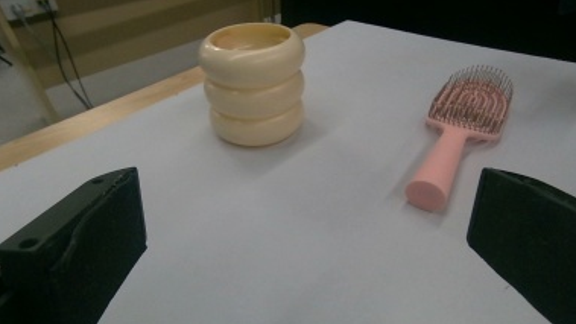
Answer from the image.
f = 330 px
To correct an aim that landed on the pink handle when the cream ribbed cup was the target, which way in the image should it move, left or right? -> left
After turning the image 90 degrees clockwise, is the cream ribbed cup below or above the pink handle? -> above
